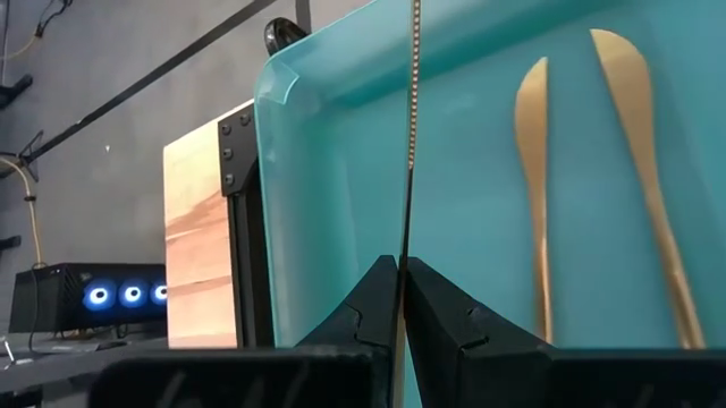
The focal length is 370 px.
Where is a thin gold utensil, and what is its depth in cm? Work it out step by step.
Location: (530, 109)
Endpoints: (530, 71), (536, 312)
Span in the image = √((536 - 530)² + (312 - 71)²) = 241 px
Actual span ≈ 12.1 cm
Depth = focal length · actual span / span in the image = 370 · 12.1 / 241 = 18.6 cm
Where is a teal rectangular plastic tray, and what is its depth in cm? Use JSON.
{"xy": [334, 81], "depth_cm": 21.5}
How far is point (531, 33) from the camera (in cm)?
18.5
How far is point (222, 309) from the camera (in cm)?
29.2
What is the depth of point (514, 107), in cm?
19.0
